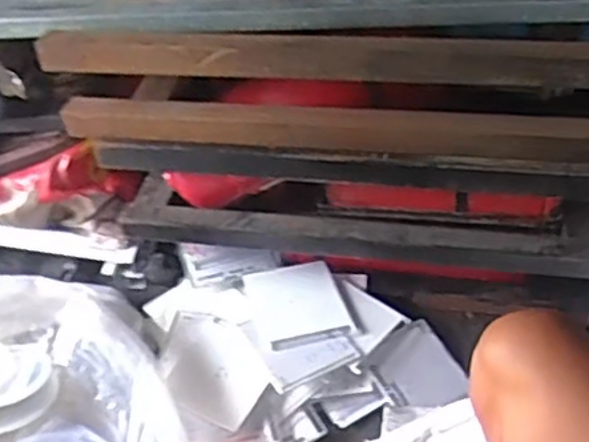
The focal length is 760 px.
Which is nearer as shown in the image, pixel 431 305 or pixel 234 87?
pixel 234 87

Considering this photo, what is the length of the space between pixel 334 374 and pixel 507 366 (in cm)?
44.8

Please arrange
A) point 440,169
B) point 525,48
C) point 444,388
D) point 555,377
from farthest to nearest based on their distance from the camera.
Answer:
point 444,388, point 440,169, point 525,48, point 555,377

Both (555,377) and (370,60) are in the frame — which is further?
(370,60)

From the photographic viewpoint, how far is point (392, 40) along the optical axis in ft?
2.765

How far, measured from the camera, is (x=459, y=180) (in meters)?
0.875

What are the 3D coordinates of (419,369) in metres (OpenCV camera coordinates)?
(0.171, 0.203, 1.031)

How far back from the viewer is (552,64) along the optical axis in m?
0.768

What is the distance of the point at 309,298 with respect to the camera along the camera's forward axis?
1072 millimetres

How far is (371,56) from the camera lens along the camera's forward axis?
83.2cm

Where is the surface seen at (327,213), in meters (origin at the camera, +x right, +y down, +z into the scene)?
(0.046, -0.010, 1.040)

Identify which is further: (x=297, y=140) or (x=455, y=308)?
(x=455, y=308)

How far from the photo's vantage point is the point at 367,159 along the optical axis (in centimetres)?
89.0

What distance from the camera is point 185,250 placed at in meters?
1.130

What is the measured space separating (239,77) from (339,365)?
15.27 inches

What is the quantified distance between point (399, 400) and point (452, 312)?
0.178 m

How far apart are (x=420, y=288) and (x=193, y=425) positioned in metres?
0.377

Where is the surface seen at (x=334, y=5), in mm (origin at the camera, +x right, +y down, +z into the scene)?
(46, -243, 873)

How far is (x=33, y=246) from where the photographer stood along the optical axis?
3.843 ft

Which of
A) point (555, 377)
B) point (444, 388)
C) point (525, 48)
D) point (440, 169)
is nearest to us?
point (555, 377)

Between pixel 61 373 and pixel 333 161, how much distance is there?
0.413 metres

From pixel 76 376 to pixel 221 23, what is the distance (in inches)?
17.80

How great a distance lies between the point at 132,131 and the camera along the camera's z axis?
37.94 inches
